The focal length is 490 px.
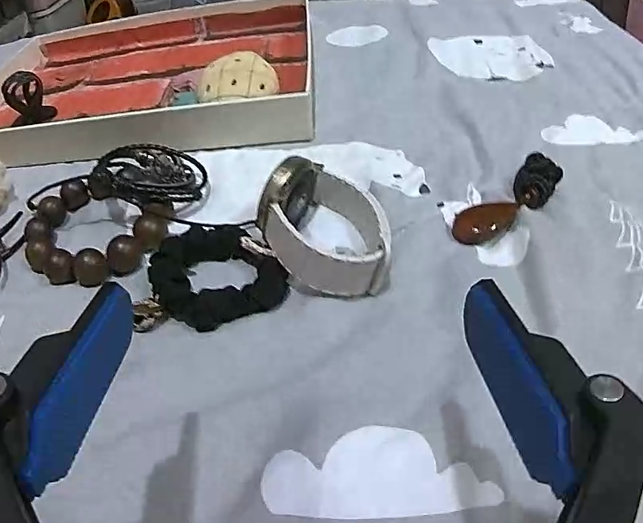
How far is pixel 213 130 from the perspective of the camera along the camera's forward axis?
308 mm

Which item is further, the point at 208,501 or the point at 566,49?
the point at 566,49

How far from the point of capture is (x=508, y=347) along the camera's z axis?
0.303 ft

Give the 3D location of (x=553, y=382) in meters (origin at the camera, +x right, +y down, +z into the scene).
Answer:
(0.041, 0.023, 0.079)

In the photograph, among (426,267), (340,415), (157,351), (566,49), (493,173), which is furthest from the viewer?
(566,49)

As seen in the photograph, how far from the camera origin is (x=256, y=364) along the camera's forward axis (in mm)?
197

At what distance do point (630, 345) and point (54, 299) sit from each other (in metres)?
0.272

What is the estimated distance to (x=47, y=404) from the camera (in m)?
0.071

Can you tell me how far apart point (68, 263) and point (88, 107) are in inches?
8.37

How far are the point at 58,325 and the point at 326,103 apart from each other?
0.239m

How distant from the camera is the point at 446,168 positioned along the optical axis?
0.916 ft

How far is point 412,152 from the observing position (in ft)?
0.962

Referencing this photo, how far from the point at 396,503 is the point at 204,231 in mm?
158

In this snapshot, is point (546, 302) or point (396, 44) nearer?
point (546, 302)

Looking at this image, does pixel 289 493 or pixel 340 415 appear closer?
pixel 289 493

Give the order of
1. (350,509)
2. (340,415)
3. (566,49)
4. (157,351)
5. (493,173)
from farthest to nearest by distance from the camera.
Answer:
(566,49) → (493,173) → (157,351) → (340,415) → (350,509)

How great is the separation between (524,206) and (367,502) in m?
0.171

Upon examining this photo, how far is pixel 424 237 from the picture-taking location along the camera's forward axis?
242mm

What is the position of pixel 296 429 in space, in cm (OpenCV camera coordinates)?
(-0.8, 6.3, 17.5)

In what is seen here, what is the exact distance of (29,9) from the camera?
223.0cm

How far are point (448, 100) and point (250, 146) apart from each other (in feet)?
0.478

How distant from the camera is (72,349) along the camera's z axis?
8.5 centimetres

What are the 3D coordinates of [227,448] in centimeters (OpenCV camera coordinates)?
(-3.3, 7.0, 17.0)
